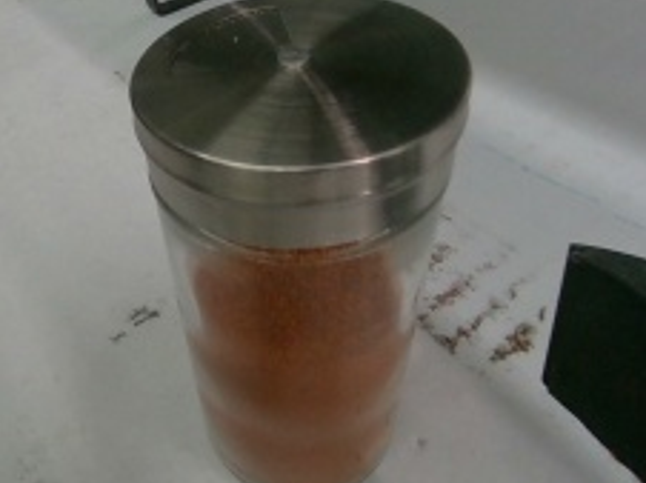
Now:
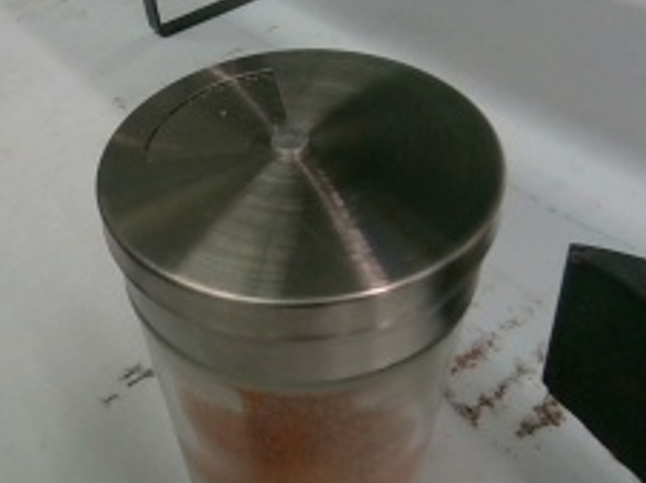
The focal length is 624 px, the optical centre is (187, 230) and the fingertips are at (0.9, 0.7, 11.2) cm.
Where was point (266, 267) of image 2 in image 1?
[274, 145]
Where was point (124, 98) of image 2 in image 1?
[123, 72]
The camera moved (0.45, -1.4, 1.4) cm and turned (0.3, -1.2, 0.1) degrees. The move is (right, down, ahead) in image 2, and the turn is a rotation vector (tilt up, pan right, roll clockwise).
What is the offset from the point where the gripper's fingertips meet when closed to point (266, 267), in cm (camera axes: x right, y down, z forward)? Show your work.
Match in image 1: (274, 145)
Lens distortion: small
Corrected for the turn = (274, 145) rotated by (-0.3, 1.2, -0.1) degrees = (287, 148)
Shift in y = 148 - 267 = -119 px
Pixels from centre = 148 - 230 = -82 px
Depth = (focal length * move down - pixels from centre * move ahead) / shift = (624 * (-1.4) - (-82) * 1.4) / (-119) = (-873.6 - (-114.8)) / (-119) = -758.8 / (-119) = 6.4 cm
Right of the camera = (x - centre x) * depth / focal length = (266 - 187) * 6.4 / 624 = 0.8 cm
Down from the camera = (y - centre y) * depth / focal length = (267 - 230) * 6.4 / 624 = 0.4 cm
Offset = (right, down, depth) - fingertips = (0.8, 0.4, 6.4) - (0.9, 0.7, 11.2) = (-0.1, -0.3, -4.8) cm
Between the fingers? maybe
